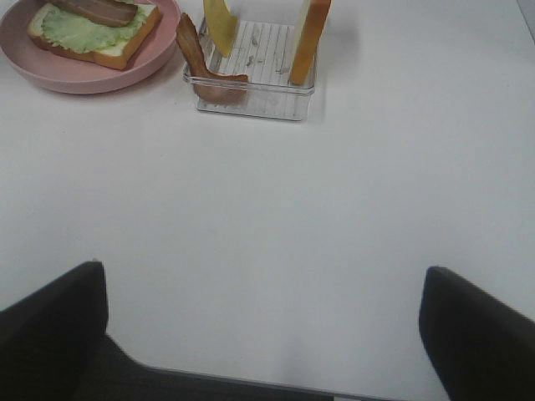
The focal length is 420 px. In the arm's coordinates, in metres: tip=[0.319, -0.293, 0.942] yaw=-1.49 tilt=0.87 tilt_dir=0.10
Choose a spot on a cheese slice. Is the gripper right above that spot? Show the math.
Cheese slice: at (307, 27)
Where the gripper would land: (268, 370)
Offset right in the image ≈ 0.040 m
Offset up in the image ≈ 0.308 m
Image right, in the arm's axes = (cos(yaw), sin(yaw)) = (cos(-1.49), sin(-1.49)) = (0.081, -0.997)
Image up, in the arm's axes = (-sin(yaw), cos(yaw)) = (0.997, 0.081)
Move = offset right × image right + offset up × image up = 0.040 × (0.081, -0.997) + 0.308 × (0.997, 0.081) = (0.310, -0.015) m
Goal = tip + move = (0.319, -0.293) + (0.310, -0.015) = (0.629, -0.308) m
Distance to move = √(0.310² + (-0.015)²) = 0.310 m
Lined up (within 0.02 m)? 0.310 ≥ 0.02, so no
